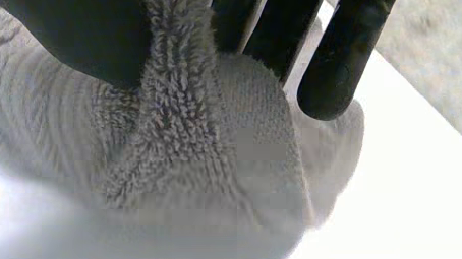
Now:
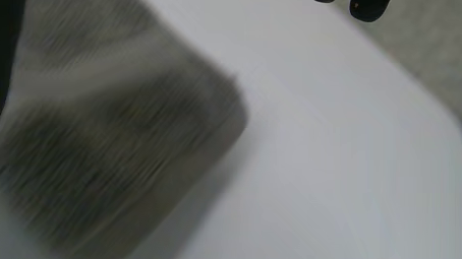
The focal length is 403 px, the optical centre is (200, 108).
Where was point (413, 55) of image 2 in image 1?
out of view
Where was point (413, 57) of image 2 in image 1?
out of view
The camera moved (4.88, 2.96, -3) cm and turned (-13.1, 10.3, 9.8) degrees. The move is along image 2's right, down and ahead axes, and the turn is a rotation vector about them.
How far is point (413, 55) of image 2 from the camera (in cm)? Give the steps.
Same point in image 1: out of view, so can't triangulate
Depth by eye ≈ 62.8 cm
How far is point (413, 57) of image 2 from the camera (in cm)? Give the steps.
Same point in image 1: out of view, so can't triangulate
Depth by eye ≈ 63.0 cm
